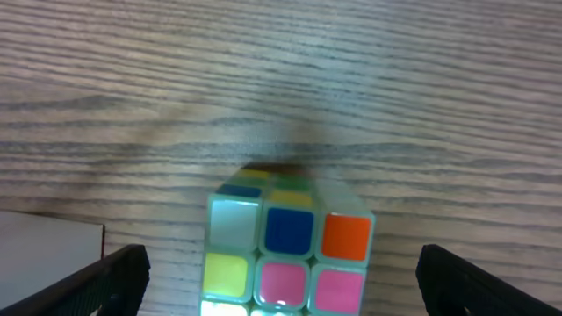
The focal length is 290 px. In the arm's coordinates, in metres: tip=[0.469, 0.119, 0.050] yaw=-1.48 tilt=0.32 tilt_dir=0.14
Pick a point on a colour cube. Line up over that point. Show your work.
Colour cube: pixel (290, 233)
Where the gripper would land: (278, 259)
Offset right in the image ≈ 0.004 m
Offset up in the image ≈ 0.009 m
Image right, in the arm's axes = (cos(yaw), sin(yaw)) = (cos(-1.48), sin(-1.48)) = (0.091, -0.996)
Image up, in the arm's axes = (-sin(yaw), cos(yaw)) = (0.996, 0.091)
Move = offset right · image right + offset up · image up = 0.004 · (0.091, -0.996) + 0.009 · (0.996, 0.091) = (0.009, -0.003) m
New position = tip + move = (0.469, 0.119) + (0.009, -0.003) = (0.478, 0.116) m
Length of the move = √(0.009² + (-0.003)²) = 0.009 m
Lined up before the move (within 0.02 m)? 0.009 < 0.02, so yes
